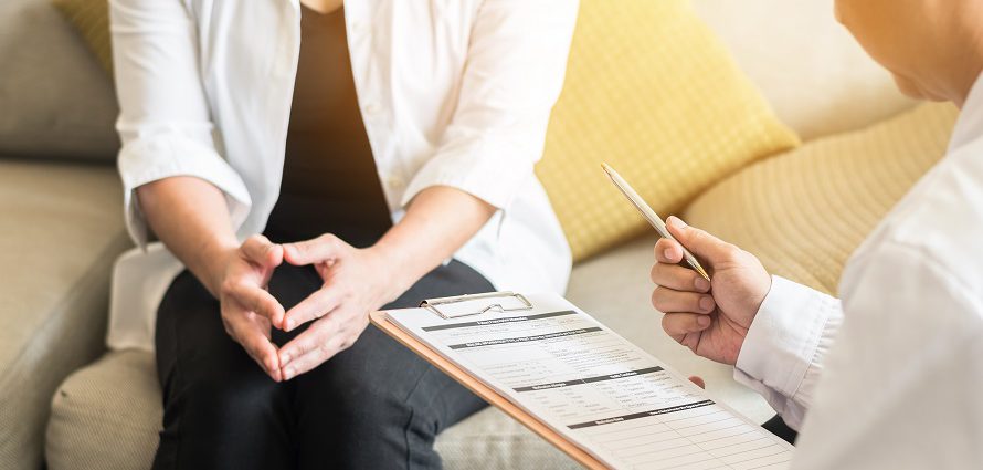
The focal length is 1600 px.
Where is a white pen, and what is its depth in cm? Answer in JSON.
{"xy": [651, 217], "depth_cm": 146.0}
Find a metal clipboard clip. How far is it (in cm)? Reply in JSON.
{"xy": [476, 304], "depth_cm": 153.7}
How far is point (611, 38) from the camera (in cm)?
224.9
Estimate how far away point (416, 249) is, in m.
1.756
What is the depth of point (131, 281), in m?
2.003
